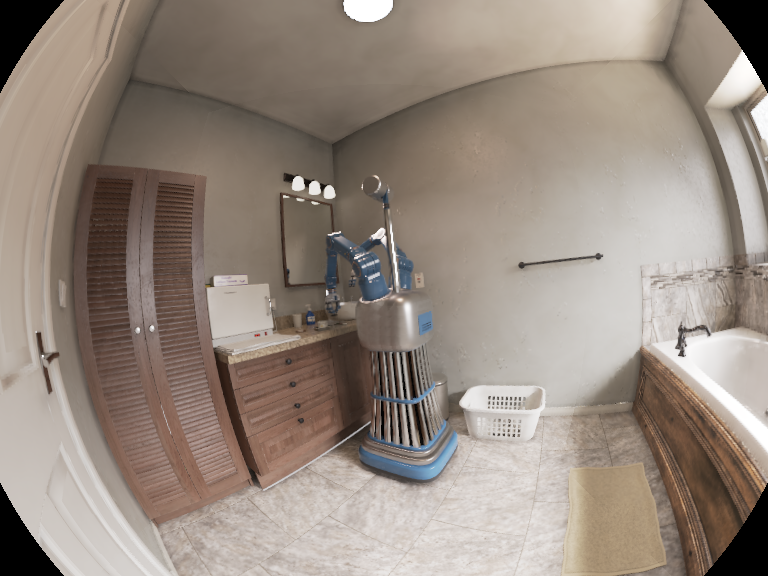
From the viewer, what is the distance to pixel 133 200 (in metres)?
0.75

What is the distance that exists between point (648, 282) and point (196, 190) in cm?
278.4

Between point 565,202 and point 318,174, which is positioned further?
point 318,174

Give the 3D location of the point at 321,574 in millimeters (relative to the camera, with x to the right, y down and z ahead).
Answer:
(-245, 1125, 543)

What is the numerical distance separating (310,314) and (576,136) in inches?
97.39

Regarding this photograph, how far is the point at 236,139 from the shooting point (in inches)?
62.54

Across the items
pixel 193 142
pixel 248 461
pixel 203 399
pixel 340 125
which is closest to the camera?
pixel 203 399

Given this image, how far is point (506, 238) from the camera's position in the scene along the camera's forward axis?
5.487 ft

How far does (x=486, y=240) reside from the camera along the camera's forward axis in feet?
5.76

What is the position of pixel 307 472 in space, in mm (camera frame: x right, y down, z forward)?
(-477, 1150, 1285)

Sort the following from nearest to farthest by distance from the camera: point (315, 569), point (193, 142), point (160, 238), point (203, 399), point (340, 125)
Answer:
point (315, 569), point (160, 238), point (203, 399), point (193, 142), point (340, 125)

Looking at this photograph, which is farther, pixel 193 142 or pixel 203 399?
pixel 193 142

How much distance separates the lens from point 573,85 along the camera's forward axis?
3.875 ft

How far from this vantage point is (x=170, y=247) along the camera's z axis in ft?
3.09

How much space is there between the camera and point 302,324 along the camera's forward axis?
2.05m

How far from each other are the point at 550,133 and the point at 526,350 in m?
1.61

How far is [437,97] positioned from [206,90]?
6.343ft

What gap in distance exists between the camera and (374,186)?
1310 mm

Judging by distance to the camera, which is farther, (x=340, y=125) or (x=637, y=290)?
(x=340, y=125)

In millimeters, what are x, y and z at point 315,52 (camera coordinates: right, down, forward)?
(-467, -1606, 1208)

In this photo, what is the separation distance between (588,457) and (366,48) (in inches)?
115.42

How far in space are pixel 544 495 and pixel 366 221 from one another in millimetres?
2425

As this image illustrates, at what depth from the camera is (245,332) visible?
132.4 centimetres
